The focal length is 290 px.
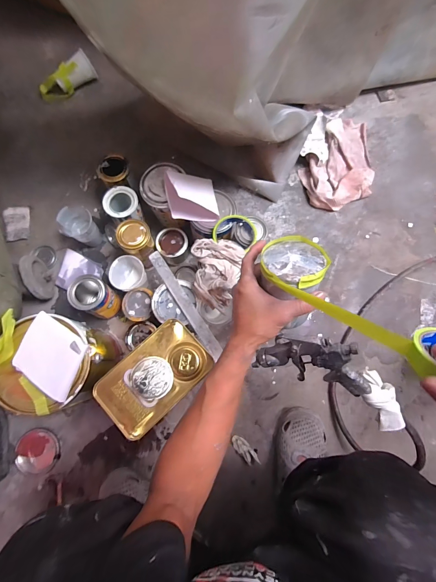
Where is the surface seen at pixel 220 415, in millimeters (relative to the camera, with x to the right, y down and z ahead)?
(3, 161, 371)

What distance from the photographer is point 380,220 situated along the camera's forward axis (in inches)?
31.25

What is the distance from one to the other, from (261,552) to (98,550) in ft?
0.591

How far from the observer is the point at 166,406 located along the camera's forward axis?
1.411 feet

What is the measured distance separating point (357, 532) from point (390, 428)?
0.219 metres

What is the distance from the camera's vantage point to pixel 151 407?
431 mm

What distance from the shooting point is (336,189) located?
2.547 ft

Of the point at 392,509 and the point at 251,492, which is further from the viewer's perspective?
the point at 251,492

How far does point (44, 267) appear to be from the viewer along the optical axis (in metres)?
0.697

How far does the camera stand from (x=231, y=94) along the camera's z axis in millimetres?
385

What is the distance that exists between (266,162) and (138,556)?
0.796 meters

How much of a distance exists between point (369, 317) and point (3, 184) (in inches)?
41.65

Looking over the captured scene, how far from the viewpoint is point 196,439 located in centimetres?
36.2

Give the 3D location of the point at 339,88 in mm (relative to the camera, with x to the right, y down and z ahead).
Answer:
(331, -550, 784)

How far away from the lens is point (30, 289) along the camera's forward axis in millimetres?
632

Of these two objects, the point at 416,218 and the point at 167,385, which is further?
the point at 416,218

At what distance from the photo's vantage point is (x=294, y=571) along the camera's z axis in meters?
0.294

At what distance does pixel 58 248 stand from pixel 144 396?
0.522m

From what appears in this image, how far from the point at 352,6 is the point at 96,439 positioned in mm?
1123

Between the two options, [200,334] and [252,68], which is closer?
[252,68]

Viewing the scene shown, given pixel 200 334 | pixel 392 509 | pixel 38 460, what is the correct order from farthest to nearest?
1. pixel 38 460
2. pixel 200 334
3. pixel 392 509

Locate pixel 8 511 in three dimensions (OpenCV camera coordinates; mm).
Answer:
(-463, 487, 636)

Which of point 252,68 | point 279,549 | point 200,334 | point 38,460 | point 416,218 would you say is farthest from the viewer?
point 416,218
